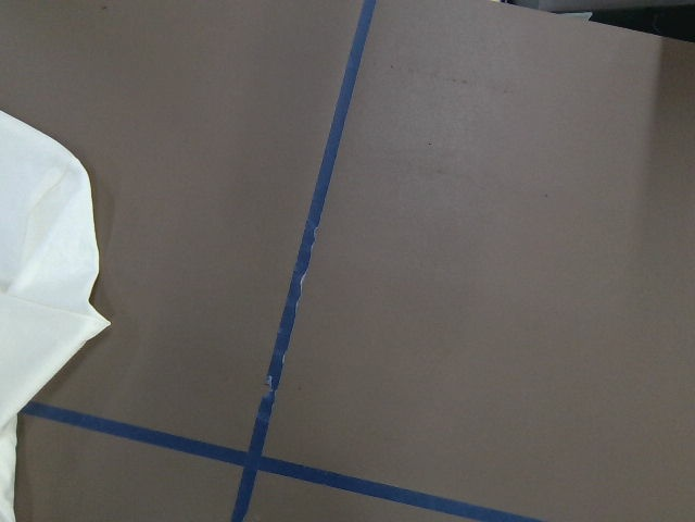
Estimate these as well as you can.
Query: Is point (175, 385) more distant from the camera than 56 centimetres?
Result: No
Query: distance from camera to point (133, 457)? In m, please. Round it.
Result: 0.36 metres
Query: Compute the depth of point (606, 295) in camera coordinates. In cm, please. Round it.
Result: 38 centimetres
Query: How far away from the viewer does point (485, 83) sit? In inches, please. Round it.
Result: 16 inches
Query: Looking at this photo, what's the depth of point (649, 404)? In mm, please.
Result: 367 millimetres
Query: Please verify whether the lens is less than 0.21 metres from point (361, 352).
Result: No
